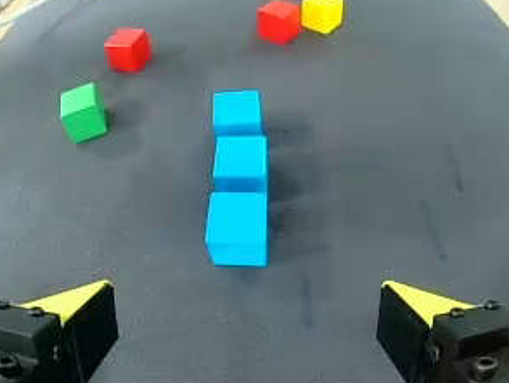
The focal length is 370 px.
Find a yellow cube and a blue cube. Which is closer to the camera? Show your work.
Yellow cube: at (324, 7), depth ≈ 32.6 cm
Blue cube: at (236, 214), depth ≈ 18.4 cm
Depths: 18.4 < 32.6
Closer: blue cube
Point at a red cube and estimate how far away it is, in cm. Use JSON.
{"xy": [128, 49], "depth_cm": 29.7}
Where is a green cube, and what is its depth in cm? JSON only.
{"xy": [82, 103], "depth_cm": 24.9}
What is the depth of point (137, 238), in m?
0.209
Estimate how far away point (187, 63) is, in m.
0.319
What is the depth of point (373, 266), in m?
0.192
